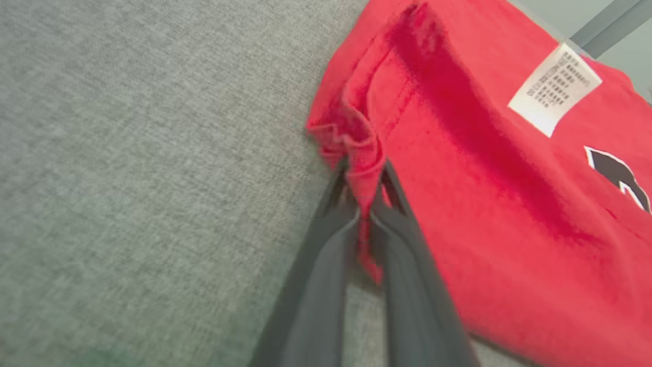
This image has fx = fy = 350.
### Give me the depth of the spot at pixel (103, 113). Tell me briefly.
Around 9.5 cm.

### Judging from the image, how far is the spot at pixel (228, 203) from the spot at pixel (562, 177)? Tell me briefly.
13.0 cm

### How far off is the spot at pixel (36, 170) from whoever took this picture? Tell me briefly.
8.4 cm from the camera.

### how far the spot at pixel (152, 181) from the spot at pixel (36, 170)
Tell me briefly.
I'd say 2.5 cm.

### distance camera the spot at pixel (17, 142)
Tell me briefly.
About 8.5 cm from the camera.

